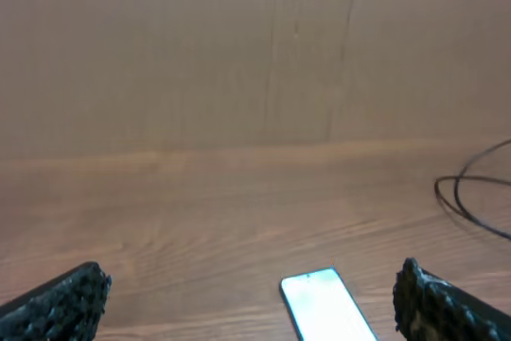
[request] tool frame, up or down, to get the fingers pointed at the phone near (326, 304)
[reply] down
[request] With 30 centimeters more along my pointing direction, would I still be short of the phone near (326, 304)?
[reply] no
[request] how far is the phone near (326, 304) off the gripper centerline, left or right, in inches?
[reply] 3.2 inches to the right
